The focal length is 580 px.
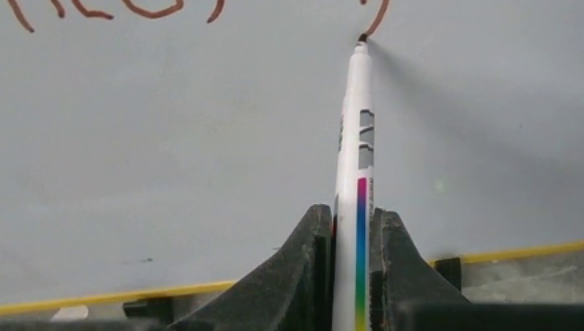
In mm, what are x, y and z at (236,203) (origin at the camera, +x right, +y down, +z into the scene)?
(-24, 17, 266)

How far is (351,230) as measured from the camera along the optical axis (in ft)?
0.442

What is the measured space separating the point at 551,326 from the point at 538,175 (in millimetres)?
235

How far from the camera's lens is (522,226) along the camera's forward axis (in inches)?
10.73

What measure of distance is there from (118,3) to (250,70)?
4.8 cm

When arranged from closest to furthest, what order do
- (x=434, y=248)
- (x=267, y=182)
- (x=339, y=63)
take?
(x=339, y=63), (x=267, y=182), (x=434, y=248)

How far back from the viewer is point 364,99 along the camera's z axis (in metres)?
0.172

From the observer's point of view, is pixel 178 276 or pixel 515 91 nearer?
pixel 515 91

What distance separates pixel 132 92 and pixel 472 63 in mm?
127

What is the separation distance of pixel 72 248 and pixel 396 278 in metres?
0.230

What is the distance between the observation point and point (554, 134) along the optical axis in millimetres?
229

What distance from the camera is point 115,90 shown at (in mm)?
224

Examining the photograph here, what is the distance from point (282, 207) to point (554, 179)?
0.124m

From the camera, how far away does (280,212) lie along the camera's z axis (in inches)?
10.60

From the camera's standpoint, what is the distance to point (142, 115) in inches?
9.13

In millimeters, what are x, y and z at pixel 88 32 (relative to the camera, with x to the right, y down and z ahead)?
(-68, -45, 208)

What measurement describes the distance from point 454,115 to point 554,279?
14.7 centimetres

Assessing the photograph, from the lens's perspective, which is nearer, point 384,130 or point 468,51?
point 468,51

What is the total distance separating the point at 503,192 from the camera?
0.840 feet

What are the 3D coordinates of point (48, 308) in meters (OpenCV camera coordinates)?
(-0.128, 0.076, 0.332)

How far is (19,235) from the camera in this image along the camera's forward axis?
28.5 cm

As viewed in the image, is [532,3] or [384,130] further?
[384,130]

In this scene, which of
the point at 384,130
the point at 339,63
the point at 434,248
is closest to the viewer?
the point at 339,63
